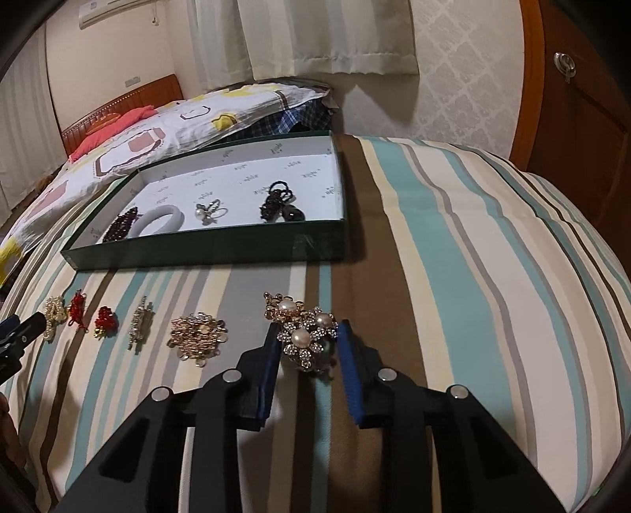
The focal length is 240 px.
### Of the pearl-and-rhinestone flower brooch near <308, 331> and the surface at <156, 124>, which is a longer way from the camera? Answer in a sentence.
The surface at <156, 124> is farther.

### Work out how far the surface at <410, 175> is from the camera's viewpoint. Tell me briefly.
9.8 in, roughly.

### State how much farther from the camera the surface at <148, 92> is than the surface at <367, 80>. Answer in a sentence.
The surface at <148, 92> is farther by 36.3 in.

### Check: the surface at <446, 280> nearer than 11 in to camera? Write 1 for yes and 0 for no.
1

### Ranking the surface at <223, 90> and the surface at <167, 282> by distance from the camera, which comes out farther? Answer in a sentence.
The surface at <223, 90> is the more distant one.

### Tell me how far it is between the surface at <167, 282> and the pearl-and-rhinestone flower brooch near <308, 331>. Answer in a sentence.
They're about 5.0 in apart.

